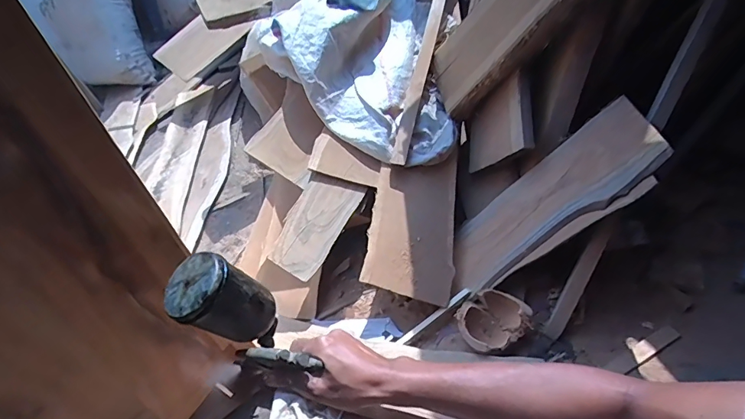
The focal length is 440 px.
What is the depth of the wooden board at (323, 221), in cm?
93.6
